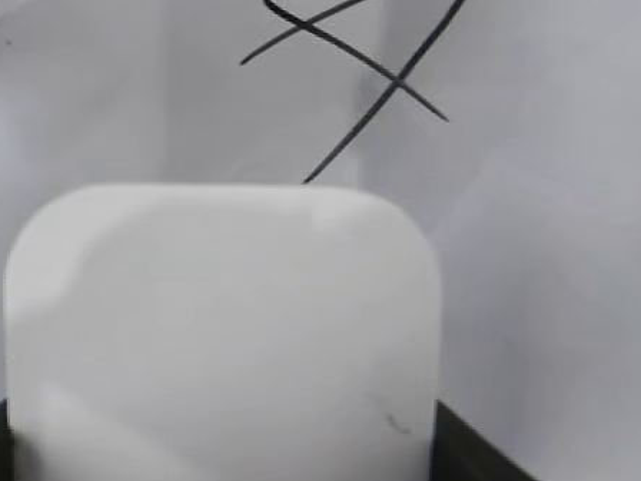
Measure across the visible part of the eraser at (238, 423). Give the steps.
True span ≈ 6.2 cm
Edge pixels: (10, 423), (434, 423)
Span in pixels = 434 - 10 = 424 px
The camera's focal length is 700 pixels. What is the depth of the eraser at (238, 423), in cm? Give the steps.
Distance = focal length × true span / span in pixels = 700 × 6.2 / 424 = 10.2 cm
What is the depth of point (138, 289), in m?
0.100
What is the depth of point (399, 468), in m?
0.100
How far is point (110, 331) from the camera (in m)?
0.101
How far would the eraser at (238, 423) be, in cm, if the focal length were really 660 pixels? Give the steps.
Distance = focal length × true span / span in pixels = 660 × 6.2 / 424 = 9.7 cm
